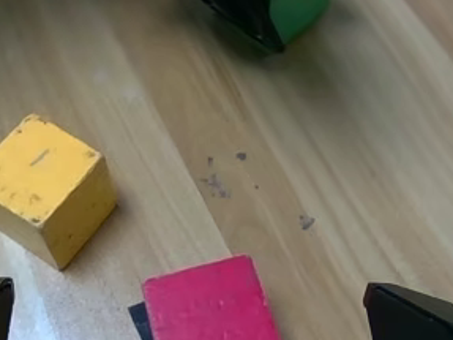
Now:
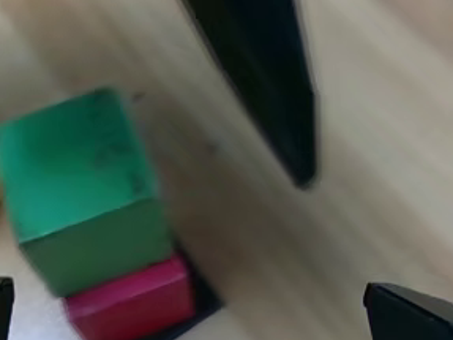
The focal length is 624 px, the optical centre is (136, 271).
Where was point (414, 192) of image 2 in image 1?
out of view
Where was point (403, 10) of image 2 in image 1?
out of view
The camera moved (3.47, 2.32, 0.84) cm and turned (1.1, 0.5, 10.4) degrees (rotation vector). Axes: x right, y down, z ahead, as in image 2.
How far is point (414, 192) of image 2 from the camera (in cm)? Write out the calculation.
Match in image 1: out of view, so can't triangulate
Estimated depth ≈ 23.9 cm
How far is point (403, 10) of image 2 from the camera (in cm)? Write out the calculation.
Match in image 1: out of view, so can't triangulate
Estimated depth ≈ 27.5 cm
